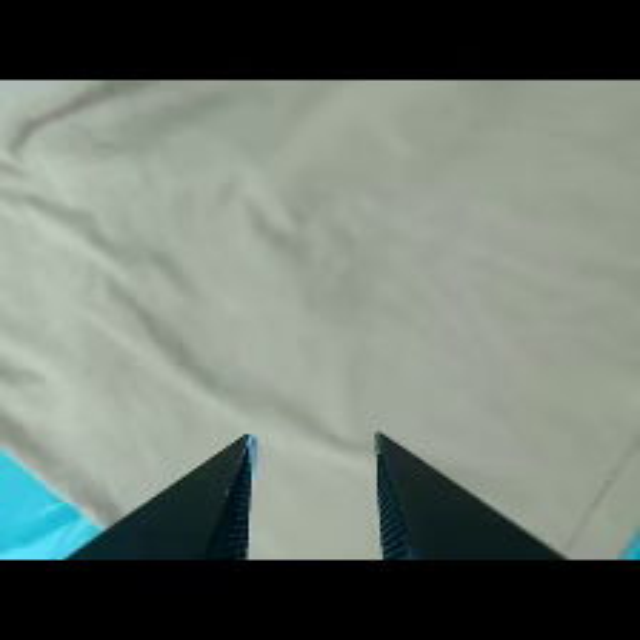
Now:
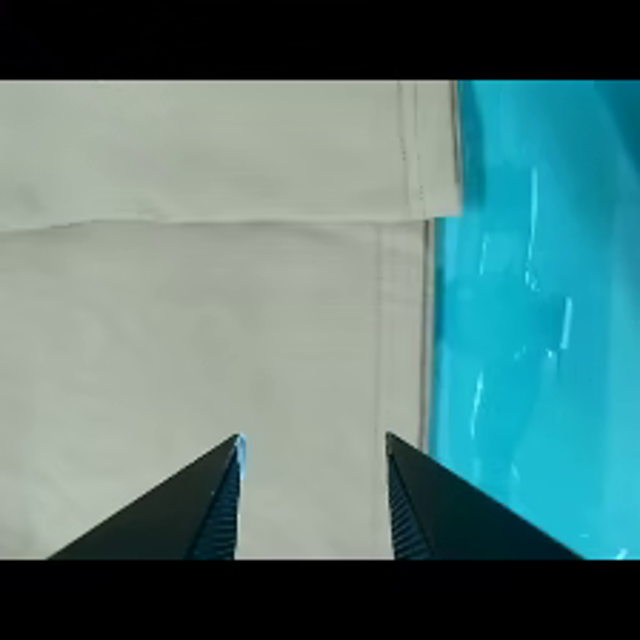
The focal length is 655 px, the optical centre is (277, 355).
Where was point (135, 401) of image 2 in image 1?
[355, 456]
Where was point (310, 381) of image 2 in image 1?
[539, 479]
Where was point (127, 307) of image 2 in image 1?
[366, 369]
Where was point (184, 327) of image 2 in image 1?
[419, 399]
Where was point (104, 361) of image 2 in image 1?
[333, 413]
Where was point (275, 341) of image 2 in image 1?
[510, 433]
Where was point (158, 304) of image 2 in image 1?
[398, 373]
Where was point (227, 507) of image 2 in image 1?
on the gripper
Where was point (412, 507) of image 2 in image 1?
on the gripper
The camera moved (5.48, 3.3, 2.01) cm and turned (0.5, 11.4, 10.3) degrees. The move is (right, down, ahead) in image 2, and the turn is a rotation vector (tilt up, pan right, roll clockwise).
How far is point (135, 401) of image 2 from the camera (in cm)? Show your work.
Same point in image 1: (355, 456)
Lens distortion: small
Corrected for the turn = (355, 456) rotated by (-0.5, -11.4, -10.3) degrees = (242, 457)
Disparity in x = 242 - 135 = 107 px
Pixels from centre = 242 - 277 = -35 px
Depth = (focal length * move right - pixels from centre * move ahead) / disparity = (655 * 5.48 - (-35) * 2.01) / 107 = (3589.4 - (-70.35)) / 107 = 3659.75 / 107 = 34.2 cm
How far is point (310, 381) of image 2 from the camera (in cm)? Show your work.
Same point in image 1: (539, 479)
Lens distortion: small
Corrected for the turn = (539, 479) rotated by (-0.5, -11.4, -10.3) degrees = (415, 443)
Disparity in x = 415 - 310 = 105 px
Pixels from centre = 415 - 277 = 138 px
Depth = (focal length * move right - pixels from centre * move ahead) / disparity = (655 * 5.48 - 138 * 2.01) / 105 = (3589.4 - 277.38) / 105 = 3312.02 / 105 = 31.5 cm
